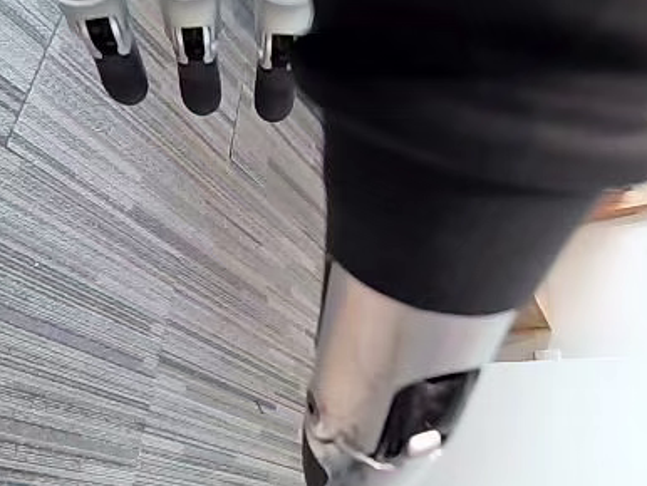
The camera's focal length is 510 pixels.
Prompt: Range to point <113, 181>, in millimeters? Roughly is fine.
Response: 841

Prompt: Depth reading at point <144, 126>, in millimeters? Roughly is fine.
Response: 949

Prompt: Measure how far point <369, 223> and point <190, 126> are from each other. Report lengths in millimeters. Roughly is fine.
Response: 1087

Prompt: please estimate depth for point <34, 346>
Report lengths in millimeters. Roughly is fine.
Response: 650

Prompt: Please report the distance between the lens and point <190, 126>. Report lengths in millimeters. Roughly is fine.
Response: 1080

Prompt: Point <607, 379> — depth, in millimeters? Roughly is fine.
Response: 1347

